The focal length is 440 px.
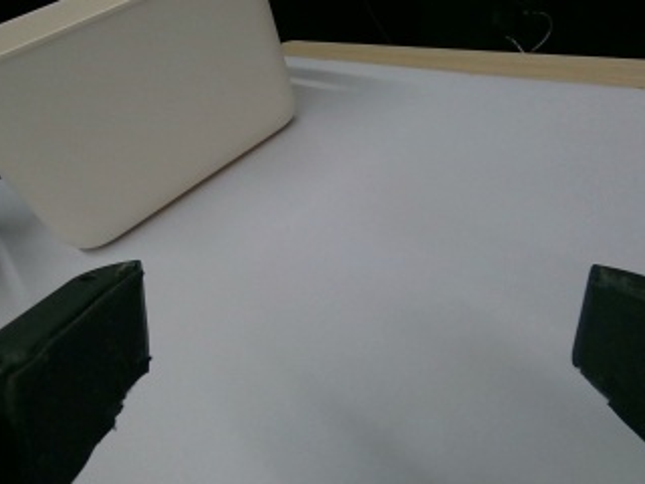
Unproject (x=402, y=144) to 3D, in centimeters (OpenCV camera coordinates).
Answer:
(6.2, -7.6, 34.2)

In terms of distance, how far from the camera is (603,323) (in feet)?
0.233

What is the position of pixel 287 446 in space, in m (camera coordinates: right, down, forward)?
(-0.015, 0.088, 0.187)

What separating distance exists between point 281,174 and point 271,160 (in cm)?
2.9

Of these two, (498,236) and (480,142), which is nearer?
(498,236)

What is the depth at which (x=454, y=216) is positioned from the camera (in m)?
0.266

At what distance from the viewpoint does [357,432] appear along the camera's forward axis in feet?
0.604

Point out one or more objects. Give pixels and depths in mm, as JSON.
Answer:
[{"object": "bin", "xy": [115, 109], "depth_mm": 300}]

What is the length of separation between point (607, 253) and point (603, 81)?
0.185 m

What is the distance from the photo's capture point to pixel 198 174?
36.4 cm

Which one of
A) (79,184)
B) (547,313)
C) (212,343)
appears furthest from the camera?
(79,184)

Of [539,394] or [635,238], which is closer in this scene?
[539,394]

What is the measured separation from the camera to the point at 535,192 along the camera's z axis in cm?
26.3

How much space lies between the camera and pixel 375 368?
0.669 ft

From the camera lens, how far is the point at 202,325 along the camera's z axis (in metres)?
0.255

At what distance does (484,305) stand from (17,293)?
1.109 feet

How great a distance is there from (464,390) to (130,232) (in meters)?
0.283

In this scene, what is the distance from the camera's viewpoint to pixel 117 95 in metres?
0.298
